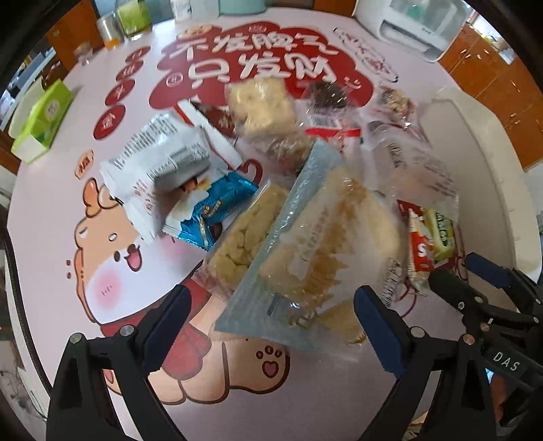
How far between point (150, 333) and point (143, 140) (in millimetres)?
129

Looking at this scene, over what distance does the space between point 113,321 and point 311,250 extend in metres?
0.183

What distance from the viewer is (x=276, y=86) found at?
0.561 ft

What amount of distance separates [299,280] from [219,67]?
27.8 cm

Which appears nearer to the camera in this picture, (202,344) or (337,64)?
(202,344)

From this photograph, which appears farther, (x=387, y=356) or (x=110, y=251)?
(x=110, y=251)

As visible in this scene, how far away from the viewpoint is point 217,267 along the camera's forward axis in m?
0.129

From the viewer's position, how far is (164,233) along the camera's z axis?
0.526 feet

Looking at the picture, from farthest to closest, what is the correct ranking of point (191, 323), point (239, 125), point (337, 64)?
point (337, 64) → point (239, 125) → point (191, 323)

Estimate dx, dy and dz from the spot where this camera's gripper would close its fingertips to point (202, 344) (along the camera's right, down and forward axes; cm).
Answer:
(-5.4, 5.7, 1.3)

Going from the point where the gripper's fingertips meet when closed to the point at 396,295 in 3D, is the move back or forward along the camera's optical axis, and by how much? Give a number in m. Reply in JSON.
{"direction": "forward", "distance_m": 0.033}

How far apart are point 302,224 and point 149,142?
0.120 m

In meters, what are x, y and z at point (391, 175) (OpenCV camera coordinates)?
(0.093, -0.042, 0.135)

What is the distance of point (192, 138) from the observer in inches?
5.33

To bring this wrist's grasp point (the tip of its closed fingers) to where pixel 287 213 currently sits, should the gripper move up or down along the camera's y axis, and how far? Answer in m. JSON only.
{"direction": "up", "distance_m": 0.044}

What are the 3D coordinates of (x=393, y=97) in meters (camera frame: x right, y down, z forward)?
(0.156, -0.167, 0.188)

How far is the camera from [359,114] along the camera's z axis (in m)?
0.207

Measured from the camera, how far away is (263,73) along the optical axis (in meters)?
0.212

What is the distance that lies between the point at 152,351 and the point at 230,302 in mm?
47

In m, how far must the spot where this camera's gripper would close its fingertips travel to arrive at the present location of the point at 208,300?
0.056

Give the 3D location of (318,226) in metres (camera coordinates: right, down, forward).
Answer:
(0.027, -0.002, 0.115)

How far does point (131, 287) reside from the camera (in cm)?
14.7

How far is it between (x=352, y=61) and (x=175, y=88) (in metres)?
0.278

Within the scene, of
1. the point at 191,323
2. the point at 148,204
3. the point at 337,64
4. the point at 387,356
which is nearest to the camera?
the point at 387,356

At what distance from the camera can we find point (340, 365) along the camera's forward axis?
14.6cm

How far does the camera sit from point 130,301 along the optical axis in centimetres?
14.4
